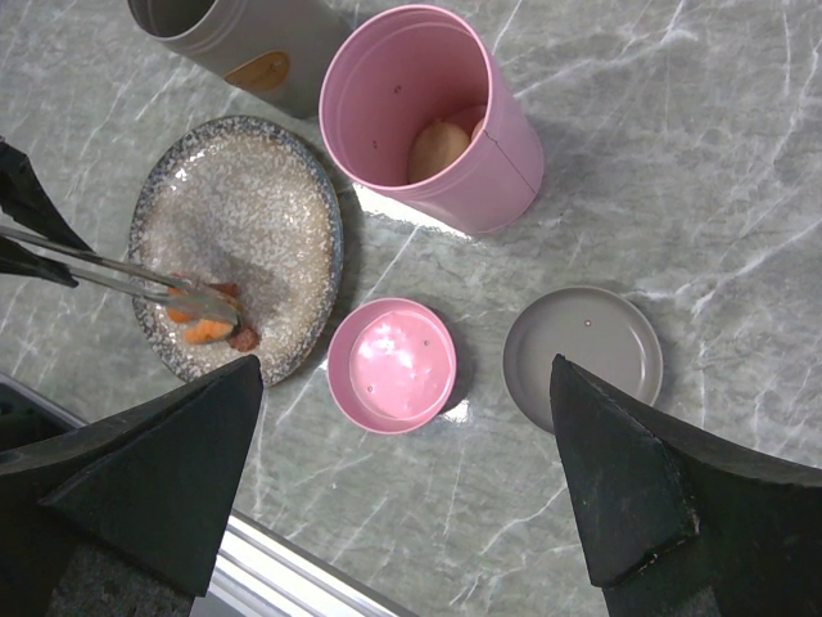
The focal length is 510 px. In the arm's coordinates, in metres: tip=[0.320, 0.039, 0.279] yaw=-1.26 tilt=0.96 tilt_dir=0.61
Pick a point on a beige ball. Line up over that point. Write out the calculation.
Beige ball: at (438, 147)
Going straight down, the gripper lands at: (549, 338)
Offset right in the image ≈ -0.077 m
Offset up in the image ≈ 0.147 m
Image right, in the arm's axes = (cos(yaw), sin(yaw)) = (cos(-1.26), sin(-1.26)) = (0.306, -0.952)
Image up, in the arm's axes = (-sin(yaw), cos(yaw)) = (0.952, 0.306)
Move = offset right × image right + offset up × image up = -0.077 × (0.306, -0.952) + 0.147 × (0.952, 0.306) = (0.116, 0.118) m
Target = tip + move = (0.320, 0.039) + (0.116, 0.118) = (0.436, 0.157) m
Distance to move = √(0.116² + 0.118²) = 0.165 m
Lined up to begin with (within 0.02 m)? 0.165 ≥ 0.02, so no
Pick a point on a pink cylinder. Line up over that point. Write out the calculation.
Pink cylinder: at (415, 67)
Going straight down, the gripper lands at: (549, 338)
Offset right in the image ≈ -0.071 m
Offset up in the image ≈ 0.184 m
Image right, in the arm's axes = (cos(yaw), sin(yaw)) = (cos(-1.26), sin(-1.26)) = (0.306, -0.952)
Image up, in the arm's axes = (-sin(yaw), cos(yaw)) = (0.952, 0.306)
Move = offset right × image right + offset up × image up = -0.071 × (0.306, -0.952) + 0.184 × (0.952, 0.306) = (0.153, 0.124) m
Target = tip + move = (0.320, 0.039) + (0.153, 0.124) = (0.473, 0.163) m
Distance to move = √(0.153² + 0.124²) = 0.197 m
Lined up to begin with (within 0.02 m)? 0.197 ≥ 0.02, so no
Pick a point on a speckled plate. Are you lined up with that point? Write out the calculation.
Speckled plate: at (238, 206)
Going straight down, the gripper lands at: (549, 338)
Offset right in the image ≈ -0.306 m
Offset up in the image ≈ 0.130 m
Image right, in the arm's axes = (cos(yaw), sin(yaw)) = (cos(-1.26), sin(-1.26)) = (0.306, -0.952)
Image up, in the arm's axes = (-sin(yaw), cos(yaw)) = (0.952, 0.306)
Move = offset right × image right + offset up × image up = -0.306 × (0.306, -0.952) + 0.130 × (0.952, 0.306) = (0.030, 0.331) m
Target = tip + move = (0.320, 0.039) + (0.030, 0.331) = (0.350, 0.370) m
Distance to move = √(0.030² + 0.331²) = 0.332 m
Lined up (within 0.02 m)? 0.332 ≥ 0.02, so no
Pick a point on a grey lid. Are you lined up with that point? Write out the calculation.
Grey lid: at (586, 324)
Going straight down, the gripper lands at: (549, 338)
Offset right in the image ≈ 0.026 m
Offset up in the image ≈ 0.010 m
Image right, in the arm's axes = (cos(yaw), sin(yaw)) = (cos(-1.26), sin(-1.26)) = (0.306, -0.952)
Image up, in the arm's axes = (-sin(yaw), cos(yaw)) = (0.952, 0.306)
Move = offset right × image right + offset up × image up = 0.026 × (0.306, -0.952) + 0.010 × (0.952, 0.306) = (0.017, -0.022) m
Target = tip + move = (0.320, 0.039) + (0.017, -0.022) = (0.337, 0.017) m
Distance to move = √(0.017² + (-0.022)²) = 0.028 m
Lined up (within 0.02 m)? 0.028 ≥ 0.02, so no
